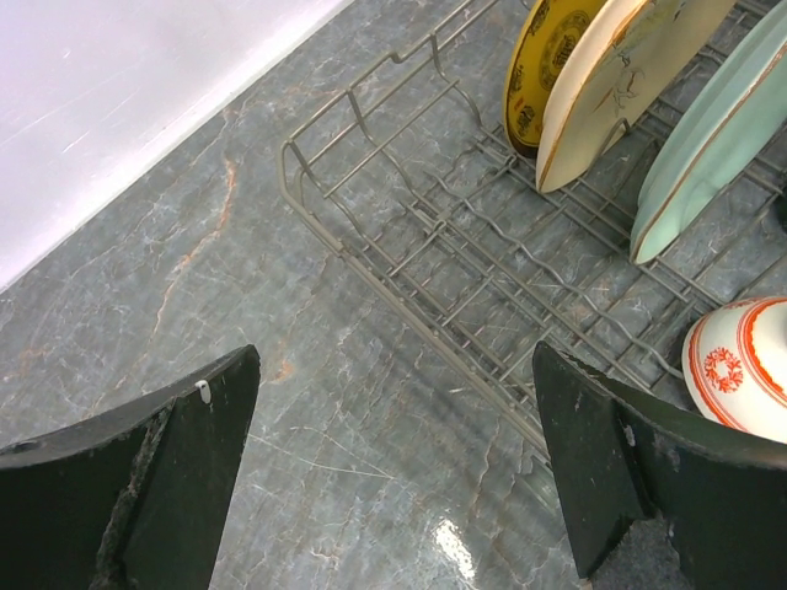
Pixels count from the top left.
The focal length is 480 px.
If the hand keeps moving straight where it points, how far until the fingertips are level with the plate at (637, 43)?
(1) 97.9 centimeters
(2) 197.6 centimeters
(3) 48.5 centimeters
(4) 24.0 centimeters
4
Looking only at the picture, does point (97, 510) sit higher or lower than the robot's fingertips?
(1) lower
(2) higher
1
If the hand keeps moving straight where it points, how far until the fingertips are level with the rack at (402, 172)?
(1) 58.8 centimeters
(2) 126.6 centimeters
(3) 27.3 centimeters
3
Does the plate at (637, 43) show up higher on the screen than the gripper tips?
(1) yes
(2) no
1
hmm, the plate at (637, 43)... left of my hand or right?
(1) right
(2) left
1
